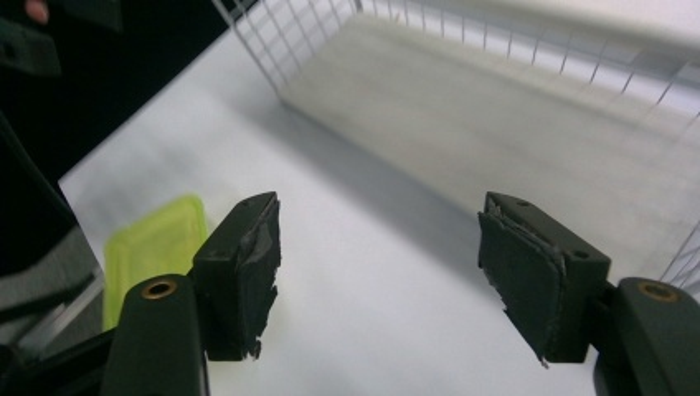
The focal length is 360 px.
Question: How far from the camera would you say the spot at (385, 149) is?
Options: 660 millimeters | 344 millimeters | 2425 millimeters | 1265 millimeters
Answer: 344 millimeters

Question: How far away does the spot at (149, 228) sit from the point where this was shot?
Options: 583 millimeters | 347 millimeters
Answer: 347 millimeters

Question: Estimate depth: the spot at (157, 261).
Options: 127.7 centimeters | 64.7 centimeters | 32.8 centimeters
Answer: 32.8 centimeters

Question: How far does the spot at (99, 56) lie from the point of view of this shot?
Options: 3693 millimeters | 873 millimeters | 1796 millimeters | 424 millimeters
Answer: 873 millimeters

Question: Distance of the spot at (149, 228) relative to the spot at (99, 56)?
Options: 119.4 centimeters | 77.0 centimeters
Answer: 77.0 centimeters

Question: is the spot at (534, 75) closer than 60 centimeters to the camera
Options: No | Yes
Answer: Yes

